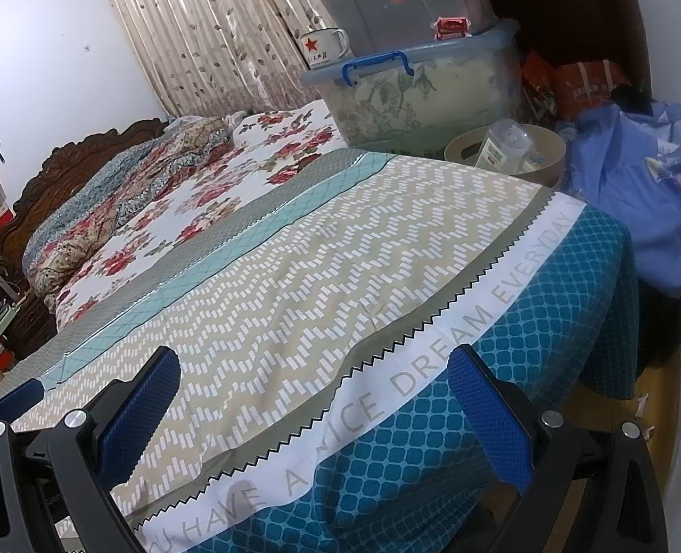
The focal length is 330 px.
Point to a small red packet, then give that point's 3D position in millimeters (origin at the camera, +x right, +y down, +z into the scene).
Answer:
(452, 29), at (217, -441, 448)

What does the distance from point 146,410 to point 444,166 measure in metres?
0.48

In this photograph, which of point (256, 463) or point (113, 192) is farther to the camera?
point (113, 192)

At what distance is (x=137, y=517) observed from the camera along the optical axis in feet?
0.57

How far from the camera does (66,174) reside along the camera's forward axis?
1.66 m

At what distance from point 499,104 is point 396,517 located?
2.180 ft

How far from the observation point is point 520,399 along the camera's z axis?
8.1 centimetres

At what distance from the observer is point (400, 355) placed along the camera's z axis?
0.25 m

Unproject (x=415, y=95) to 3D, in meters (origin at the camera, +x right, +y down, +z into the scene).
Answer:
(0.156, -0.357, 0.573)

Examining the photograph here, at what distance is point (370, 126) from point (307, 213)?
33.4cm

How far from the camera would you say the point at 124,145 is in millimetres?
1965

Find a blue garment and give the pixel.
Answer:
(644, 202)

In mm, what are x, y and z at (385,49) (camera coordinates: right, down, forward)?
(110, -493, 592)

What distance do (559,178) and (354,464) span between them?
1.604 ft

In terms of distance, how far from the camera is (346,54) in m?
0.62

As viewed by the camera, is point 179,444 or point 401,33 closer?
point 179,444

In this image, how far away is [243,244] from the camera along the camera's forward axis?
49.9cm

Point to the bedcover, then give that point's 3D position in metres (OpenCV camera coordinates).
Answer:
(314, 266), at (-0.030, -0.012, 0.375)

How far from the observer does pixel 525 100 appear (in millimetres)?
934

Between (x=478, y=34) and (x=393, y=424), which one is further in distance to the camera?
(x=478, y=34)
